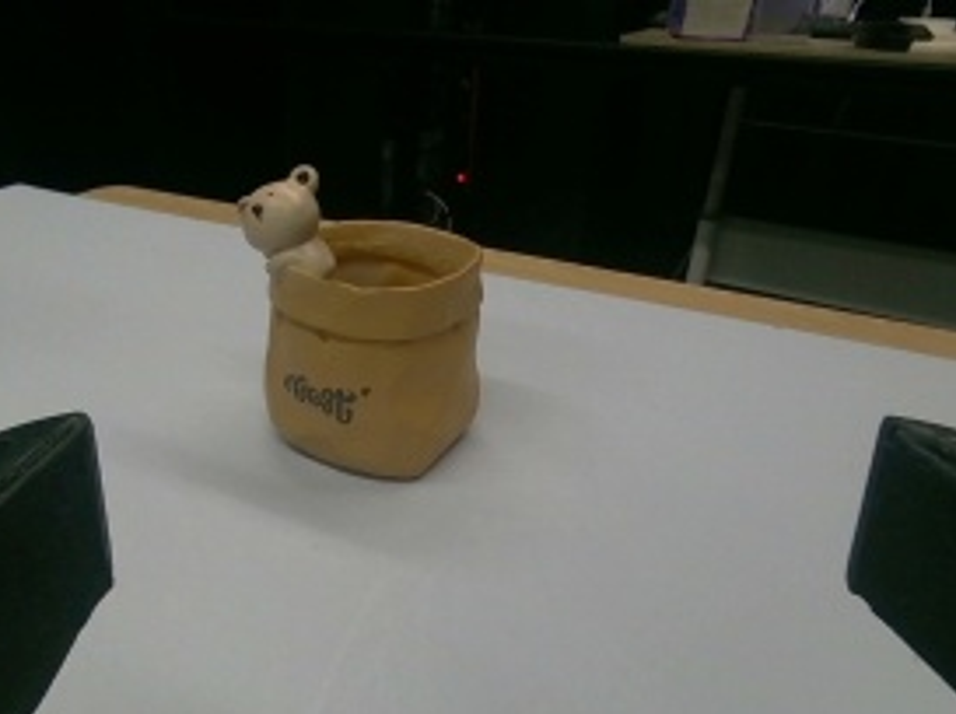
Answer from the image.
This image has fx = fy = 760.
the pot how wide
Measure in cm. I'd estimate 7.4 centimeters.
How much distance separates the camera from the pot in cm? The pot sits about 25.6 centimeters away.
